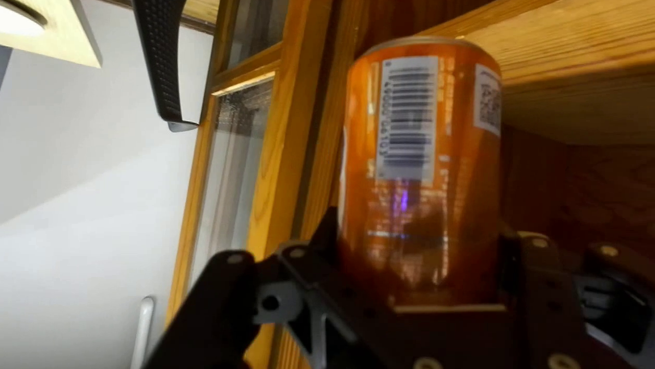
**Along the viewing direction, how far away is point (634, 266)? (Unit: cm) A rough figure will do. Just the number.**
11

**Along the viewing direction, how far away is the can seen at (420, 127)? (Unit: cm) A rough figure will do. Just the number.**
12

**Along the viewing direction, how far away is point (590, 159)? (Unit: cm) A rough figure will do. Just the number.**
60

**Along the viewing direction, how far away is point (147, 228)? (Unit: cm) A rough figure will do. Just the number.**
258

